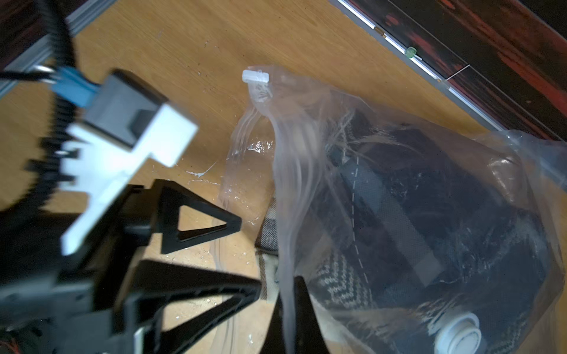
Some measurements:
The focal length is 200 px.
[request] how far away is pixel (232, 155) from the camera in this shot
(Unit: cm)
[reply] 35.5 cm
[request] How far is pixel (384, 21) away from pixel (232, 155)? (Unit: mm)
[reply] 441 mm
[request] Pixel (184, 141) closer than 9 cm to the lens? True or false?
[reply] False
